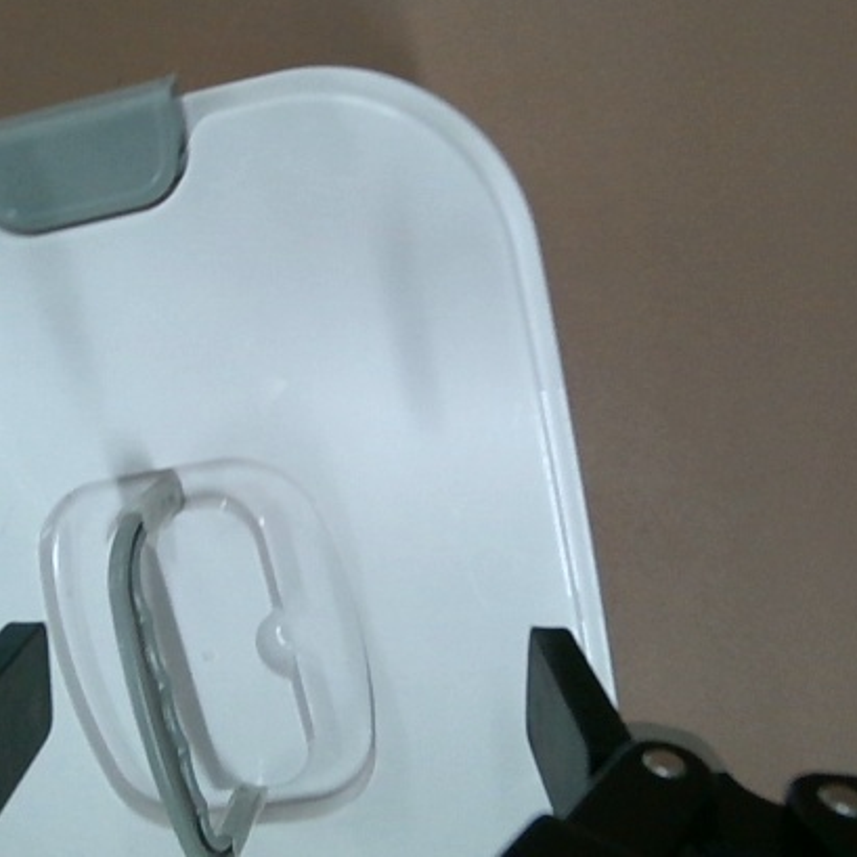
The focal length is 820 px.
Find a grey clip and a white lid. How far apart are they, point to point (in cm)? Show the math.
Grey clip: pixel (103, 156), depth: about 21.2 cm
White lid: pixel (325, 317), depth: about 22.2 cm
Difference in the image plane: about 7.1 cm
Depth difference = 22.2 - 21.2 = 1.0 cm
Distance = sqrt(difference in the image plane^2 + depth difference^2) = sqrt(7.1^2 + 1.0^2) = 7.2 cm
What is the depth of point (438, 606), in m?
0.238
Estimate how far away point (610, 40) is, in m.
0.340
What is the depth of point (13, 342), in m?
0.234
